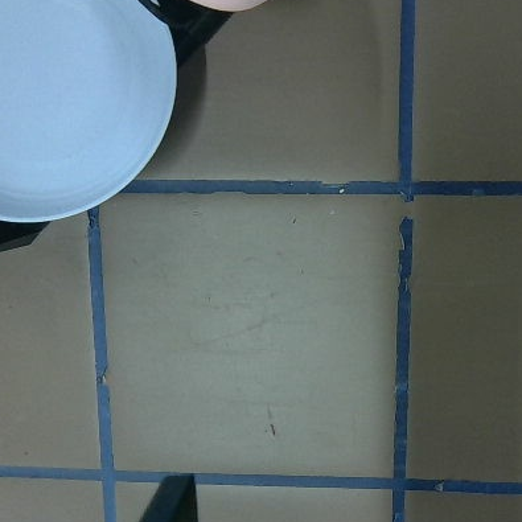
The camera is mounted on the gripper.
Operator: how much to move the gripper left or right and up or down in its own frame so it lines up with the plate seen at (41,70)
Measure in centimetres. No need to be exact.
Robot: 22 cm to the left, then 17 cm up
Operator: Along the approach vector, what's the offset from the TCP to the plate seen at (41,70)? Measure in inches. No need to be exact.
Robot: ~12 in
